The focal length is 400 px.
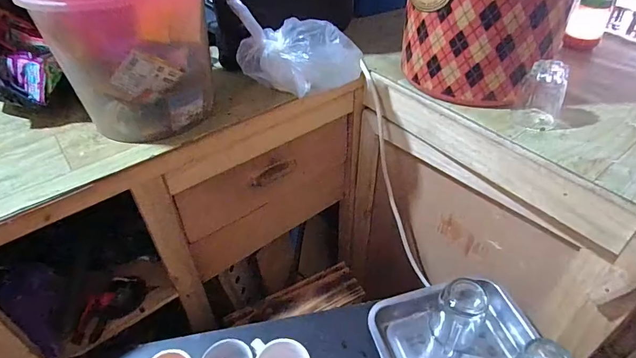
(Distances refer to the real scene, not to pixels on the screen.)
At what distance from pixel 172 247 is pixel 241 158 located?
0.208m

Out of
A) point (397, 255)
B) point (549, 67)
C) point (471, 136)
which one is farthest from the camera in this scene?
point (397, 255)

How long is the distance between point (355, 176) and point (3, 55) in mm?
756

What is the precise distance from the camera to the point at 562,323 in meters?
0.699

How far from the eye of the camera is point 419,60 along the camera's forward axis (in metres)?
0.716

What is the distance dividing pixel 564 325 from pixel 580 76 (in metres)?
0.479

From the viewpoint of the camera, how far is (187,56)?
0.605 m

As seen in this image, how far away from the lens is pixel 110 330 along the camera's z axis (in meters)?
0.766

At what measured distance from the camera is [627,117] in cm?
67.2

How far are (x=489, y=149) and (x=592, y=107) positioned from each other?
22.1 cm

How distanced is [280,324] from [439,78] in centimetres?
52.6

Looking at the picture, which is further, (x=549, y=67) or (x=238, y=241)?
(x=238, y=241)

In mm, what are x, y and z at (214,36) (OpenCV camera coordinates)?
(-212, -291, 805)

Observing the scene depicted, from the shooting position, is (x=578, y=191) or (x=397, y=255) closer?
(x=578, y=191)

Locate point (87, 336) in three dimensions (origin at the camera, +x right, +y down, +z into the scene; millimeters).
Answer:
(-429, 292, 738)

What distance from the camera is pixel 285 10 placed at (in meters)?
0.773

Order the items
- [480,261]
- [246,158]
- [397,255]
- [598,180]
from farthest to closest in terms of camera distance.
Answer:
[397,255] > [480,261] > [246,158] > [598,180]

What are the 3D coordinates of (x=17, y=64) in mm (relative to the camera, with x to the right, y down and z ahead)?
(-527, -201, 688)

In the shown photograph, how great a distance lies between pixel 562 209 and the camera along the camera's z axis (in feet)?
1.967

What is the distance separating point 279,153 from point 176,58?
288 millimetres

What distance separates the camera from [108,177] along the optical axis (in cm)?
61.2

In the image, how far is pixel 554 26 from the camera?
0.622m
